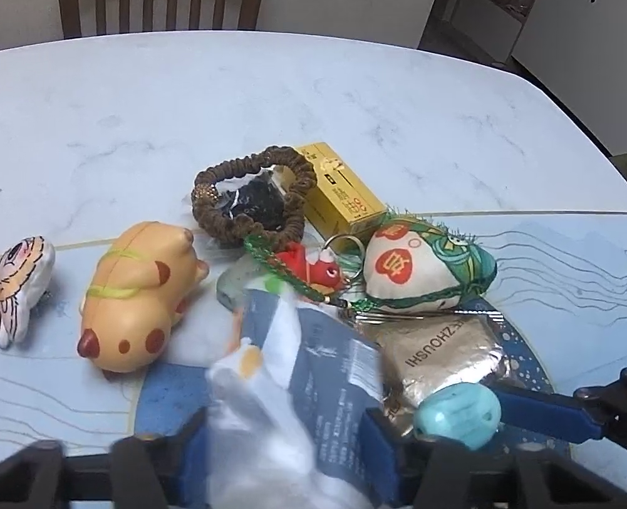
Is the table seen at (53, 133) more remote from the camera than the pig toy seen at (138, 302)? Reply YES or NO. YES
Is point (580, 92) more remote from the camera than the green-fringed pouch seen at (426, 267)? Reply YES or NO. YES
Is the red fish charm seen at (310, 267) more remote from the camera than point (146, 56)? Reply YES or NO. NO
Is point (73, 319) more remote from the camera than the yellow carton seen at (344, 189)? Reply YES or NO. NO
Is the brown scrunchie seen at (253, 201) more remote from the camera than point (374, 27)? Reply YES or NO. NO
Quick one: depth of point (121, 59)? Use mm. 399
